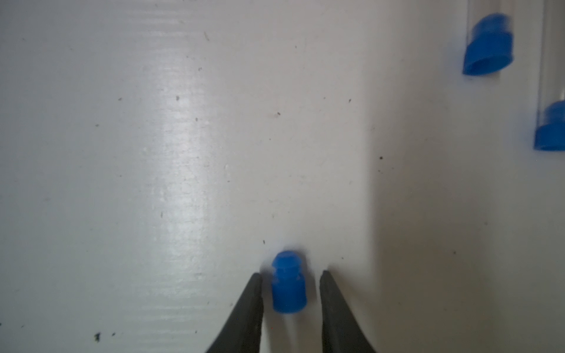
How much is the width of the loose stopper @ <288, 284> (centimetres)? Roughly 1.5cm.
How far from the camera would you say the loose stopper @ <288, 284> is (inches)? Roughly 3.5in.
